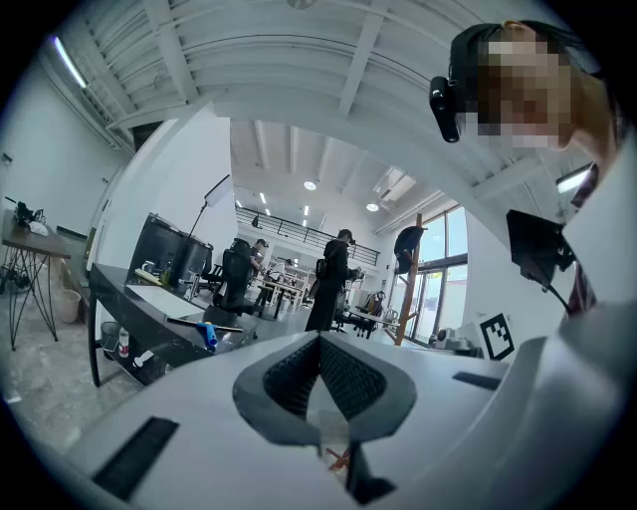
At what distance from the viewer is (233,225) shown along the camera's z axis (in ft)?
14.26

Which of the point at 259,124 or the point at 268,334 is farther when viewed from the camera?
the point at 259,124

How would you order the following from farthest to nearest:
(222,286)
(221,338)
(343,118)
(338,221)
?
1. (338,221)
2. (222,286)
3. (343,118)
4. (221,338)

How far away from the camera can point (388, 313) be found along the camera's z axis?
2.06 m

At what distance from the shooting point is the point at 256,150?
18.312 ft

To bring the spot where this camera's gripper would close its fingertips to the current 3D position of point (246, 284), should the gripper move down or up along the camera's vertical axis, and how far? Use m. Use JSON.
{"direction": "down", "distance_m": 0.267}

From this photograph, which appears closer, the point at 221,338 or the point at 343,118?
the point at 221,338

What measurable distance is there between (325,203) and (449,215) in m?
5.17

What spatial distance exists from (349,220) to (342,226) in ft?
1.51

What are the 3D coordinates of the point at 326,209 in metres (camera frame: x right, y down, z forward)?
(0.505, -2.277, 7.062)

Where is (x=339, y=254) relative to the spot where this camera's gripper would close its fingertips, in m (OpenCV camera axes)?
(0.269, -0.079, 1.650)

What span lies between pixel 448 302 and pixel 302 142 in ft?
24.23

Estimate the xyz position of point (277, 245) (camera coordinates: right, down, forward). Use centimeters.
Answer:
(-177.5, -50.5, 664.9)

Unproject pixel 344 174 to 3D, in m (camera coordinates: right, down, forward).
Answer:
(1.207, -3.490, 5.875)

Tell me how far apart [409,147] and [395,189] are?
15.197 ft

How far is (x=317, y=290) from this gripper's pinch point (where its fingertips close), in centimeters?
180.5

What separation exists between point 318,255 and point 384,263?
10.059ft

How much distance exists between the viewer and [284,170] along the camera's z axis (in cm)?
661.3

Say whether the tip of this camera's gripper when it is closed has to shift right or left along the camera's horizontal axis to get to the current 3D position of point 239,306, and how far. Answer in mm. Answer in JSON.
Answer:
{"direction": "left", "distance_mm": 864}

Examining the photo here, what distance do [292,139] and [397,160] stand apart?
512.0cm

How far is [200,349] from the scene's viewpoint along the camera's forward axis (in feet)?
1.29

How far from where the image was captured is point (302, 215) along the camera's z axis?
7.40m

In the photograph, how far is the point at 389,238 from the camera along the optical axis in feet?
22.11

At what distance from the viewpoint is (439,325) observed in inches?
133.68

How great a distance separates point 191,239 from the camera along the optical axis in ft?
6.53

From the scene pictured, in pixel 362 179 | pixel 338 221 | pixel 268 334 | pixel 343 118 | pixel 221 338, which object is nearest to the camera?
pixel 221 338
